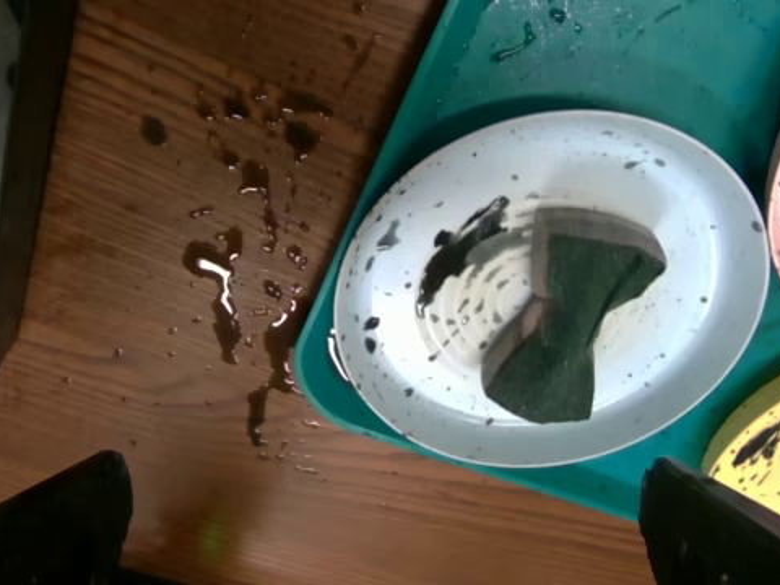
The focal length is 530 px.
fingertip centering move for the white plate at (603, 161): 8.9 cm to the right; 2.6 cm up
Cam-frame TCP up/down to face the tray at (697, 64): Up
required lateral move for the tray at (697, 64): Right
